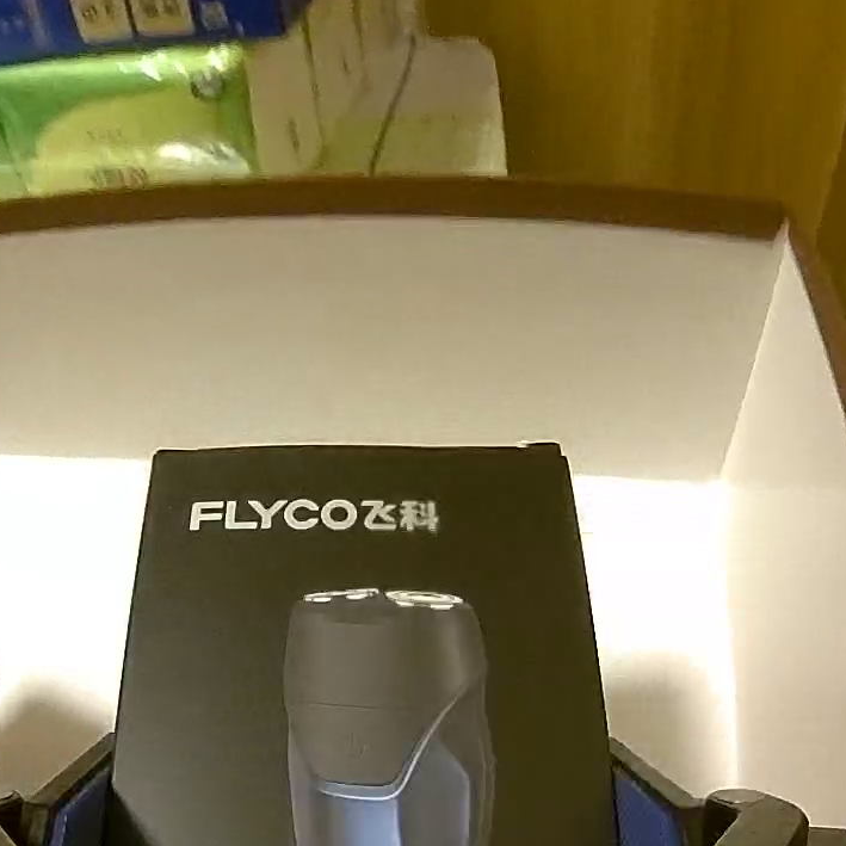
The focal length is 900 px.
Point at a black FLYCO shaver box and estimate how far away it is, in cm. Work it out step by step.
Position in the image: (360, 769)
Opposite edges: (118, 727), (604, 723)
Apparent span = √((604 − 118)² + (727 − 723)²) = 486 px
Physical span ≈ 6.5 cm
Distance from the camera = focal length × physical span ÷ apparent span = 900 × 6.5 ÷ 486 = 12.0 cm
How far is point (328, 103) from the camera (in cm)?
38.9
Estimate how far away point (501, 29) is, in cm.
48.2
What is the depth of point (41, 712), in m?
0.26
